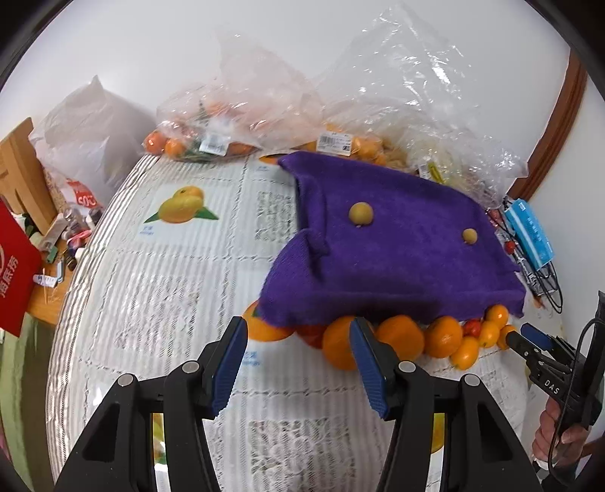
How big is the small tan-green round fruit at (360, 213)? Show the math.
Actual span ≈ 2.8 cm
Opposite edges: (348, 213), (373, 213)
Span in pixels = 373 - 348 = 25 px
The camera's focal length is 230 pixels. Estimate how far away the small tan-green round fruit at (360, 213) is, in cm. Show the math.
Distance = focal length * actual span / span in pixels = 230 * 2.8 / 25 = 25.8 cm
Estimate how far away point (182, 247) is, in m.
0.210
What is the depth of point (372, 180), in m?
0.302
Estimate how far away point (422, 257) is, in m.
0.253
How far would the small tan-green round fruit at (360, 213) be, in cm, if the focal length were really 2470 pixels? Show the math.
Distance = focal length * actual span / span in pixels = 2470 * 2.8 / 25 = 276.6 cm
